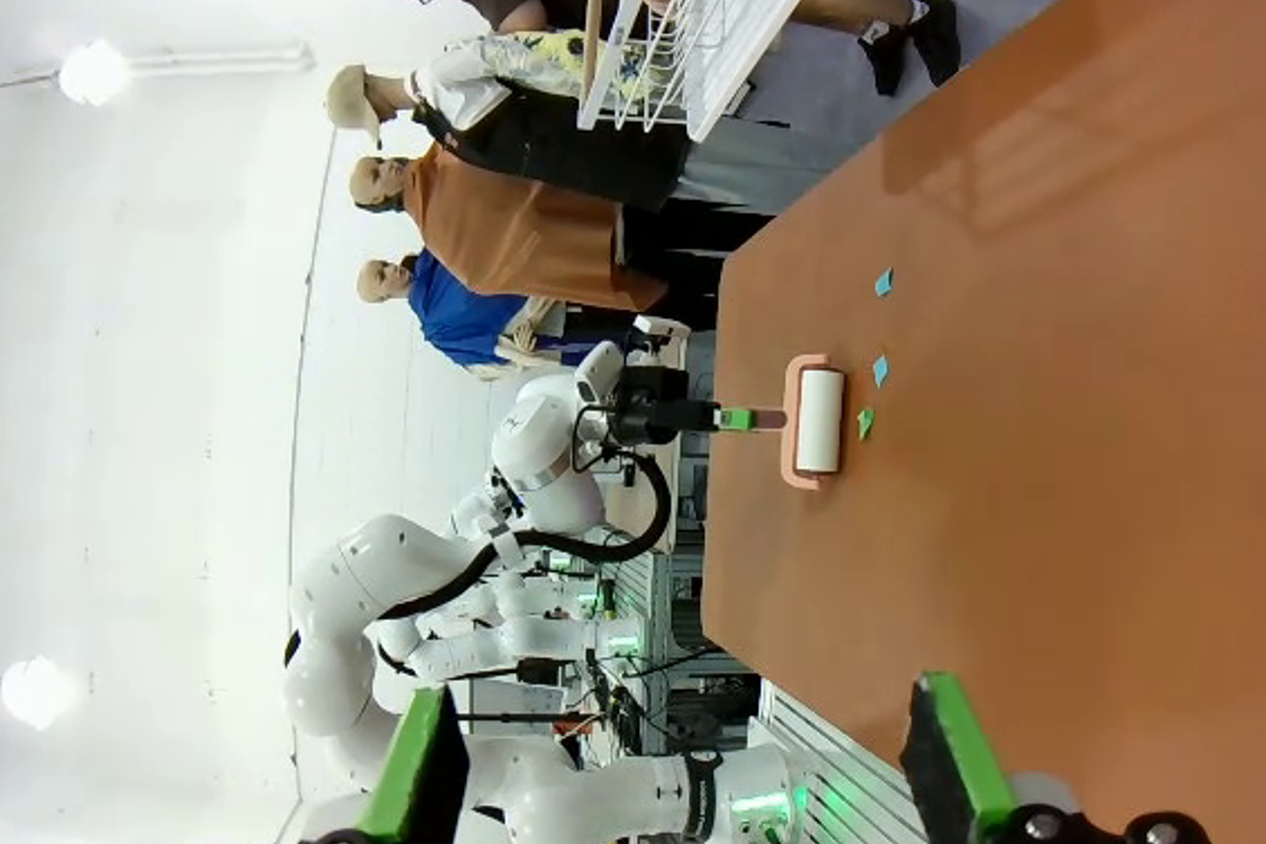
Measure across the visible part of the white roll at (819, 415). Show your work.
Real size ≈ 10.8 cm
Endpoints: (816, 472), (823, 369)
Size in pixels = √((823 − 816)² + (472 − 369)²) = 103 px
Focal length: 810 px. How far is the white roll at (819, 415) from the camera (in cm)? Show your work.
Depth = focal length × real size / size in pixels = 810 × 10.8 / 103 = 84.9 cm
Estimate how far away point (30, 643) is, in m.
2.783
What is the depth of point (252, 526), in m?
3.112
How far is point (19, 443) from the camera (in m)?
2.776
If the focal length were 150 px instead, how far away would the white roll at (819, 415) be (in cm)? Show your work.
Depth = focal length × real size / size in pixels = 150 × 10.8 / 103 = 15.7 cm
